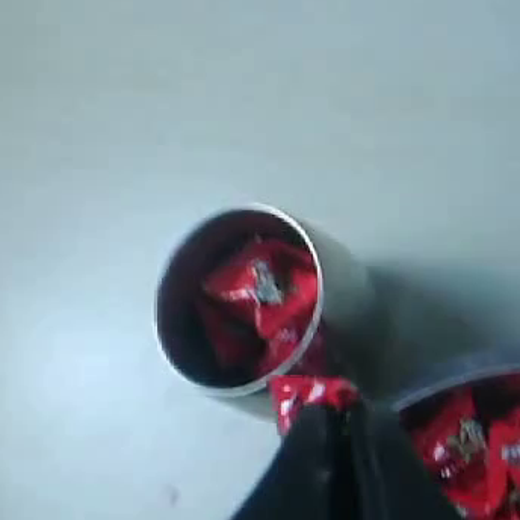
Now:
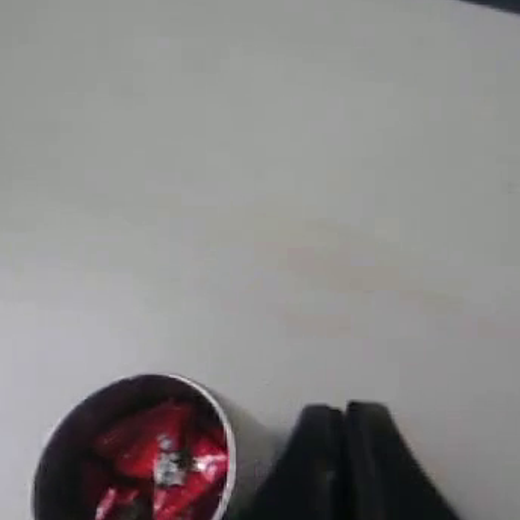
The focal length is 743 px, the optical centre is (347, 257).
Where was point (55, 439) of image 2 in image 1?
[166, 274]
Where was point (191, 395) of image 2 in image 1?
[277, 225]
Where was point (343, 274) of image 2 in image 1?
[410, 104]
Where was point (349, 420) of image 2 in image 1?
on the gripper
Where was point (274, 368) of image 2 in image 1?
[358, 205]
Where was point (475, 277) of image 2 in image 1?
out of view
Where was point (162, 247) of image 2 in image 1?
[238, 117]
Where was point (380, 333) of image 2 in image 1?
[453, 152]
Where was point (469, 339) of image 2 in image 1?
out of view
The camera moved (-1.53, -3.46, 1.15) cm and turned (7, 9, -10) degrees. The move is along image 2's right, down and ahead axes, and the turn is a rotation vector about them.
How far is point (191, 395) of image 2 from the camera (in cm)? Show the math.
Same point in image 1: (277, 225)
Lens distortion: small
Without the rotation = (277, 225) rotated by (-7, -9, 10) degrees = (156, 294)
Parallax in y = 294 - 395 = -101 px
Pixels from centre = 294 - 257 = 37 px
Depth = (focal length * move down - pixels from centre * move ahead) / parallax = (743 * (-3.46) - 37 * 1.15) / (-101) = (-2570.78 - 42.55) / (-101) = -2613.33 / (-101) = 25.9 cm
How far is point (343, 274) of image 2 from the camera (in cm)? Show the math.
Same point in image 1: (410, 104)
Lens distortion: small
Without the rotation = (410, 104) rotated by (-7, -9, 10) degrees = (311, 200)
Parallax in y = 200 - 274 = -74 px
Pixels from centre = 200 - 257 = -57 px
Depth = (focal length * move down - pixels from centre * move ahead) / parallax = (743 * (-3.46) - (-57) * 1.15) / (-74) = (-2570.78 - (-65.55)) / (-74) = -2505.23 / (-74) = 33.9 cm
